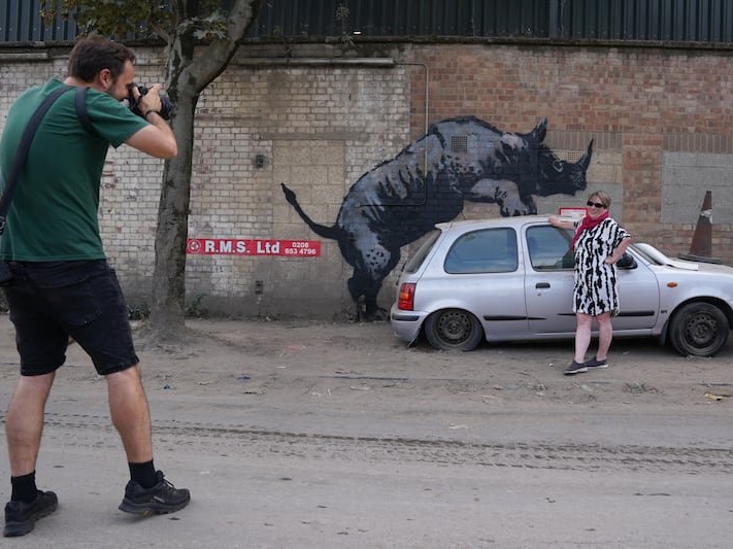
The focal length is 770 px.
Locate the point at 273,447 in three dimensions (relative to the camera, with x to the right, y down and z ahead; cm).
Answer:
(-61, 114, 508)

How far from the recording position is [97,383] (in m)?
7.16

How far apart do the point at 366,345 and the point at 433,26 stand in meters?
5.07

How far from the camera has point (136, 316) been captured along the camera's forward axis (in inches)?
443

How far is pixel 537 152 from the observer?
10970mm

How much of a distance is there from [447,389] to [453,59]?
580 cm

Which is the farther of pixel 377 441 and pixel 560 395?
pixel 560 395

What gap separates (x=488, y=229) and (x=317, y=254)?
133 inches

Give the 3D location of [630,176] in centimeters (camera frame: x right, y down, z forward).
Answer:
(377, -140, 1099)

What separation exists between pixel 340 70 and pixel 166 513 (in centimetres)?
849

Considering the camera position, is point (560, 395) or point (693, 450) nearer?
point (693, 450)

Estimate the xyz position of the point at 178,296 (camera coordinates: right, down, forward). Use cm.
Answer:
(-212, 25, 869)

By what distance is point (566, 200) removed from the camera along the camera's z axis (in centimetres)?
1101

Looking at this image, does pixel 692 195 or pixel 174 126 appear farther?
pixel 692 195

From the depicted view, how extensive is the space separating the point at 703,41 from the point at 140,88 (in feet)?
32.0

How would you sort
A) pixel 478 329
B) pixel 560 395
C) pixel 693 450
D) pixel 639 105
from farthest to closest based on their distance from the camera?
1. pixel 639 105
2. pixel 478 329
3. pixel 560 395
4. pixel 693 450

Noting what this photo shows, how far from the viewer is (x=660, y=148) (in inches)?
432

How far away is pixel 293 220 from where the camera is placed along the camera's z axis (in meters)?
11.2

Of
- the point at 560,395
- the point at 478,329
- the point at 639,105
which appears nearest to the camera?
the point at 560,395

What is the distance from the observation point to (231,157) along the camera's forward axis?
1127 cm

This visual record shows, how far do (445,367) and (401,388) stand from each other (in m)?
0.88

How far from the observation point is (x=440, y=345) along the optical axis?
27.7 feet

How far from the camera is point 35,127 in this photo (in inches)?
131
